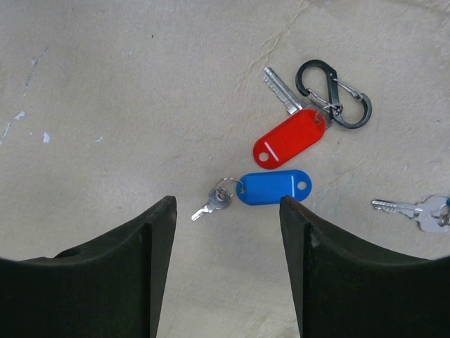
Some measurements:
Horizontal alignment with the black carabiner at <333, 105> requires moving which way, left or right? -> Right.
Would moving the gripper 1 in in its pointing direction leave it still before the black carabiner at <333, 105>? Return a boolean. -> True
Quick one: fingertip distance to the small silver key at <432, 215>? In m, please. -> 0.139 m.
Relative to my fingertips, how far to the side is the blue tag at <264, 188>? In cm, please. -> Right: 2.4 cm.
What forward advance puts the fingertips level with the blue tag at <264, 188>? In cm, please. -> 2.4 cm.
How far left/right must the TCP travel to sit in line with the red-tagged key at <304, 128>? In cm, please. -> Right: 4.6 cm.
